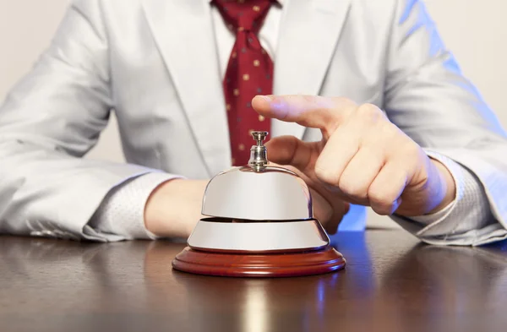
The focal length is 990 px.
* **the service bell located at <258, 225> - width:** 9.2 cm.
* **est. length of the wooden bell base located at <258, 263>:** 10.8 cm.
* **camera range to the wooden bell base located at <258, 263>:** 61.2 cm.
